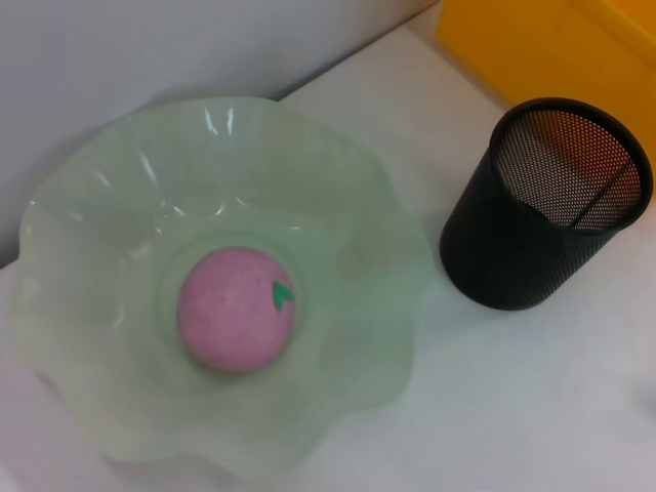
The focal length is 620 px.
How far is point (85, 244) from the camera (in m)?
0.36
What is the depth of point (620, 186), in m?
0.34
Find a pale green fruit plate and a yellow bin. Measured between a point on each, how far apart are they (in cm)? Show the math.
Pale green fruit plate: pixel (186, 179), depth ~ 38.9 cm
Yellow bin: pixel (584, 50), depth ~ 38.3 cm
Offset in the image plane ~ 25.6 cm
Depth offset = 38.9 - 38.3 = 0.6 cm
Distance = sqrt(offset in the image plane**2 + depth offset**2) = sqrt(25.6**2 + 0.6**2) = 25.6 cm
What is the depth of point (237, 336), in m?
0.32
